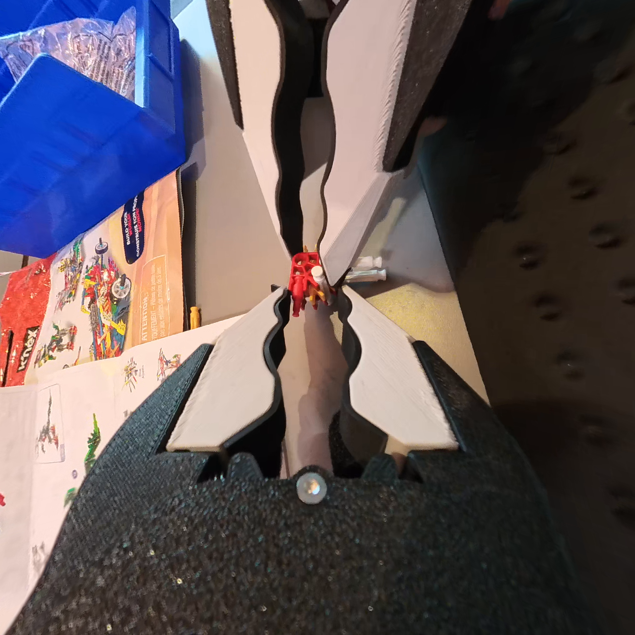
Query: Given the surface at (422, 414) and the red rod at (297, 301), return the one farther from the camera. Answer in a sentence.
Result: Looking at the surface at (422, 414) and the red rod at (297, 301), the one further back is the red rod at (297, 301).
Query: For this image, determine the depth of the dark dotted floor at (550, 275). Use m. Answer in a sentence.
Result: The camera is separated from the dark dotted floor at (550, 275) by 0.103 m.
Query: Say which is more distant from the camera: the surface at (333, 334) or the surface at (356, 198). Answer in a sentence.
Result: For the surface at (333, 334) versus the surface at (356, 198), the deeper object is the surface at (333, 334).
Query: Need depth of the surface at (194, 570) from the camera. Use m. Answer in a sentence.
Result: From where the picture was taken, the surface at (194, 570) is about 0.041 m away.
